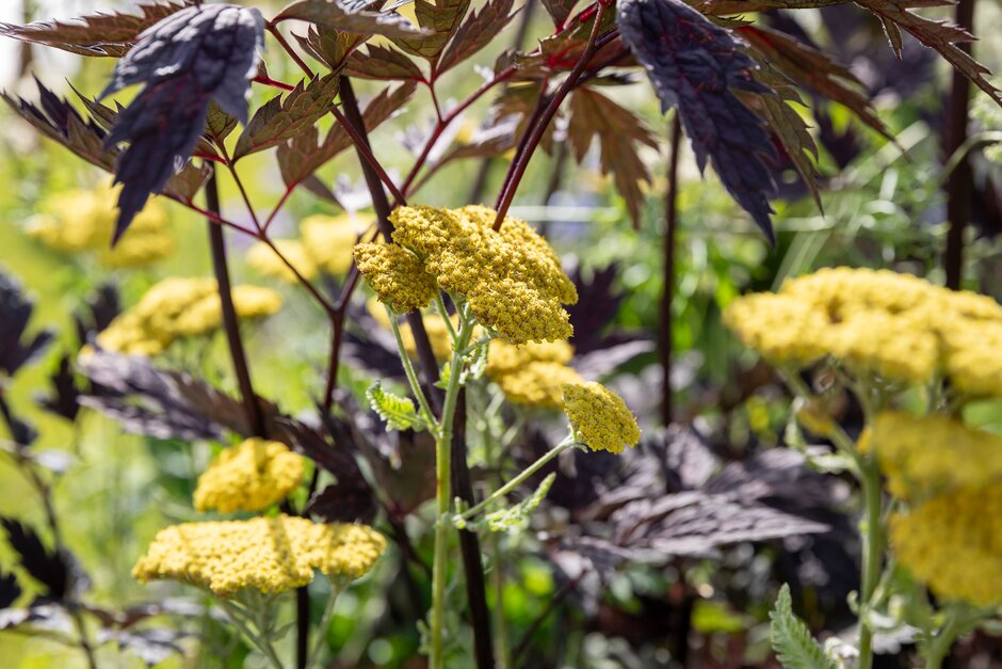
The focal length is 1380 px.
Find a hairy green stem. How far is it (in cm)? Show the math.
Position in the image: (410, 371)
Endpoints: (387, 306), (432, 427)
Apparent span = √((432 - 387)² + (427 - 306)²) = 129 px
True span ≈ 4.3 cm
Depth = focal length · true span / apparent span = 1380 · 4.3 / 129 = 46.0 cm
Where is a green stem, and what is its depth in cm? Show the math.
Position in the image: (516, 480)
Endpoints: (456, 523), (572, 440)
Apparent span = √((572 - 456)² + (523 - 440)²) = 143 px
True span ≈ 4.7 cm
Depth = focal length · true span / apparent span = 1380 · 4.7 / 143 = 45.4 cm
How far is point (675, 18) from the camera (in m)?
0.423
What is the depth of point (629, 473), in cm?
62.8
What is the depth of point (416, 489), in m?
0.537
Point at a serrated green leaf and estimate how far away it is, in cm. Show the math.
Position in the image: (288, 115)
Endpoints: (233, 153), (339, 80)
Apparent span = √((339 - 233)² + (153 - 80)²) = 129 px
True span ≈ 4.1 cm
Depth = focal length · true span / apparent span = 1380 · 4.1 / 129 = 43.9 cm
